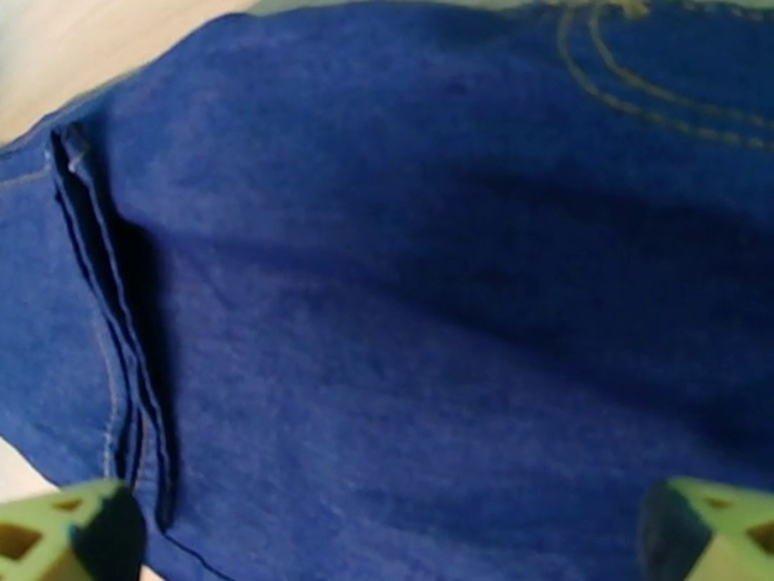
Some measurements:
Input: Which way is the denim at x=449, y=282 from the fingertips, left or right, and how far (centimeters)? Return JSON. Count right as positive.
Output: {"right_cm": 1.0}
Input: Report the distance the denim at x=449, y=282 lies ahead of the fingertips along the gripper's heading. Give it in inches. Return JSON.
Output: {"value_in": 2.1}
